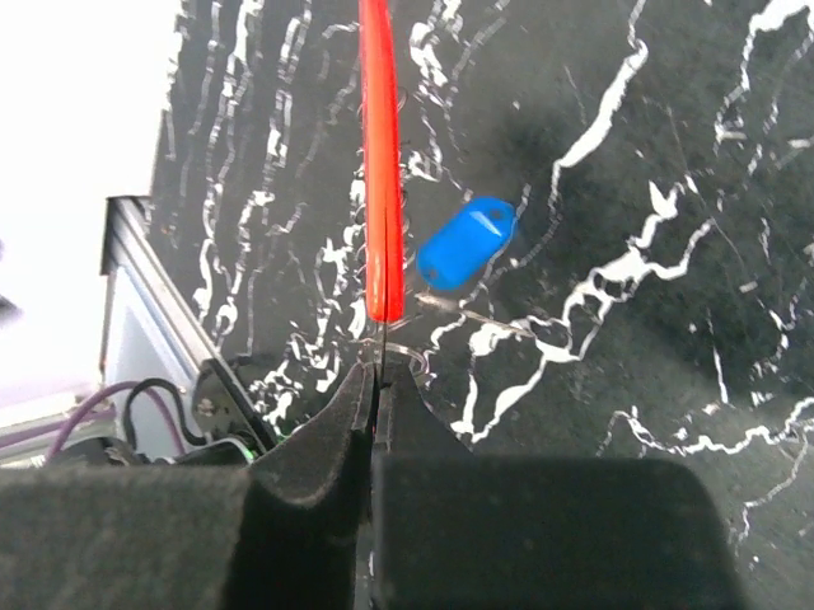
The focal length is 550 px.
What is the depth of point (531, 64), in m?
0.215
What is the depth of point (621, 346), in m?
0.206
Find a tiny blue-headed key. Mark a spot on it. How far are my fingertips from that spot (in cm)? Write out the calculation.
Where the fingertips would meet: pixel (380, 376), depth ≈ 14.9 cm
Tiny blue-headed key: pixel (473, 235), depth ≈ 22.2 cm
Ahead = object depth - fingertip depth = 22.2 - 14.9 = 7.3 cm
Right of the fingertips ≈ 3.4 cm
Down from the fingertips ≈ -4.8 cm
Straight-line distance = √(ahead² + right² + down²) = √(7.3² + 3.4² + (-4.8)²) = 9.4 cm
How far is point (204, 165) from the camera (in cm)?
41.2
